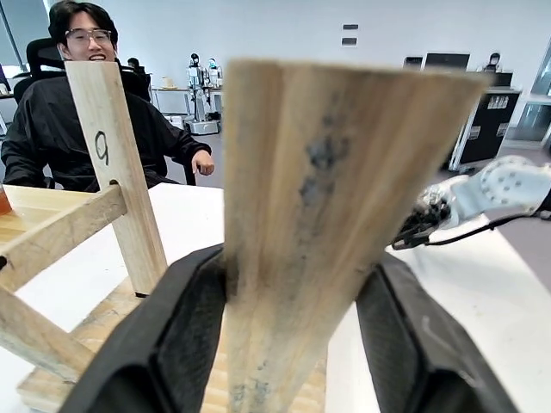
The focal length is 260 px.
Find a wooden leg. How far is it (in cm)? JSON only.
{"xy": [96, 86], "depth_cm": 19.3}
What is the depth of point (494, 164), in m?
0.32
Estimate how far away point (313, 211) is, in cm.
6.2
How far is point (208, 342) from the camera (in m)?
0.07
